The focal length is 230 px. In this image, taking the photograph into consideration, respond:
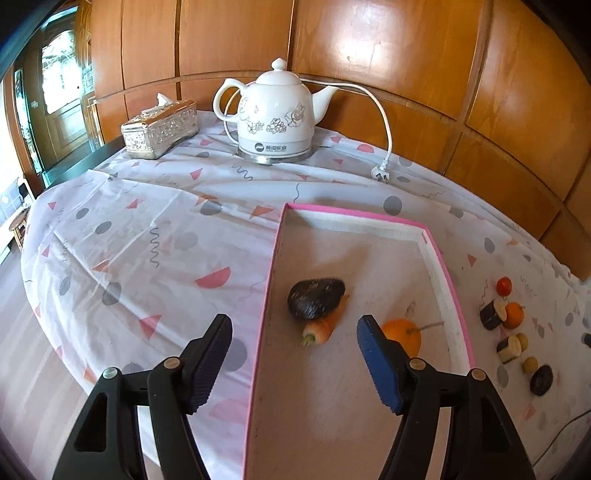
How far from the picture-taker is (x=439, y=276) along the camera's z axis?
219mm

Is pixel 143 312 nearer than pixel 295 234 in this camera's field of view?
Yes

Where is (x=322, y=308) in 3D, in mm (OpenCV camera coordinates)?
(22, 40, 171)

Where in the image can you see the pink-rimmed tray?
(441, 266)

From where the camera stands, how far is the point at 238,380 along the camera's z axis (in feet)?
0.51

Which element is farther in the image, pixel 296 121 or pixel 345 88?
pixel 345 88

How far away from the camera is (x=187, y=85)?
1.579 ft

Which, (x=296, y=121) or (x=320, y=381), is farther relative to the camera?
(x=296, y=121)

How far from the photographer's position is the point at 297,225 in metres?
0.27

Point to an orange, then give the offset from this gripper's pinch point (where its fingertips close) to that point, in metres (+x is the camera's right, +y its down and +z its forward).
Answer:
(405, 332), offset (0.087, 0.024, 0.025)

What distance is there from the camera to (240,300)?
20.5cm

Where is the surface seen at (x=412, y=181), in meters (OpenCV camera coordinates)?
(0.242, -0.155, 0.400)

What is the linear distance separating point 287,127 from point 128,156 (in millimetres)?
419

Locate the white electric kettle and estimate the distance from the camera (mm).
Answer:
(275, 118), 325 mm

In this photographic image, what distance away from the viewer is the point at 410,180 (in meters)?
0.40

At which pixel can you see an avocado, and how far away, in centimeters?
(316,297), 17.3 centimeters

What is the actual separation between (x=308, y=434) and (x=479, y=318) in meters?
0.25

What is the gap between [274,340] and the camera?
179 mm

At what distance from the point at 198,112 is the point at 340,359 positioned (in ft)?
2.24

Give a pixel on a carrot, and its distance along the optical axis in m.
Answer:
[321,327], 0.169 m

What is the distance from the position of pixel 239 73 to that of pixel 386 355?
63.5 centimetres

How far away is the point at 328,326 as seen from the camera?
0.565 feet
